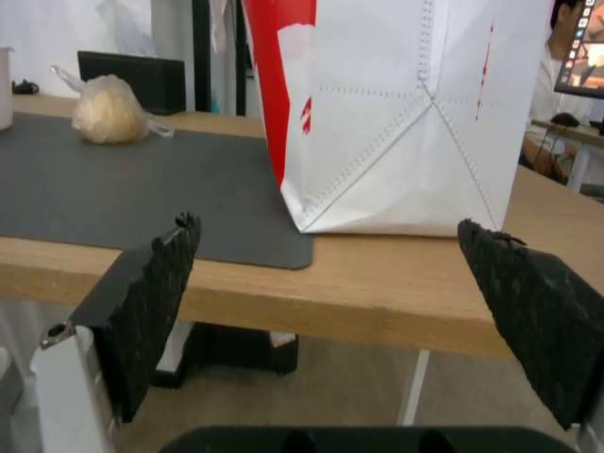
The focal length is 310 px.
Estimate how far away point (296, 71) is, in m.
0.235
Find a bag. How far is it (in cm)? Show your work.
Position in the image: (397, 101)
Edges: (263, 117), (526, 117)
Apparent size = 526 - 263 = 263 px
Physical size ~ 21.8 cm
Distance = focal length * physical size / apparent size = 310 * 21.8 / 263 = 25.7 cm
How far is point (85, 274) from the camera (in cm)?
20.0
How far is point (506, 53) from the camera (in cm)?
23.2
